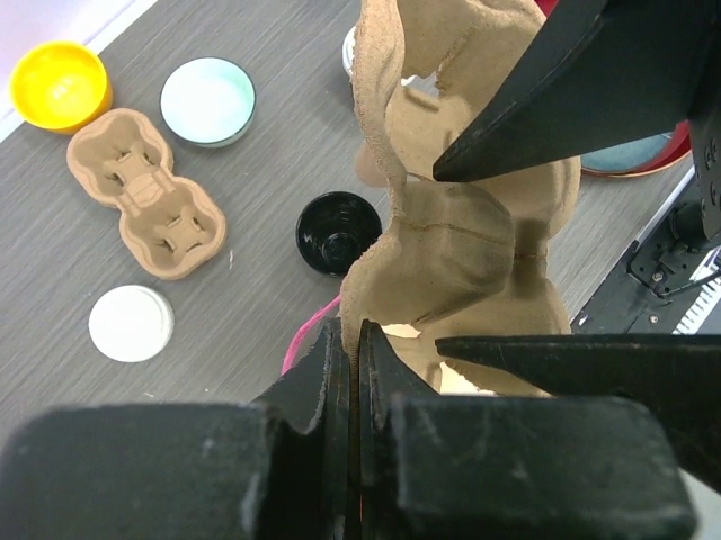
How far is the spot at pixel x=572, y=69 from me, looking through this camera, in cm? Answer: 10.3 cm
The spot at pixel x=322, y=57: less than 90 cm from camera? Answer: yes
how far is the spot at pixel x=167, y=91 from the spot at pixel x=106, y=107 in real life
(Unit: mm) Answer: 82 mm
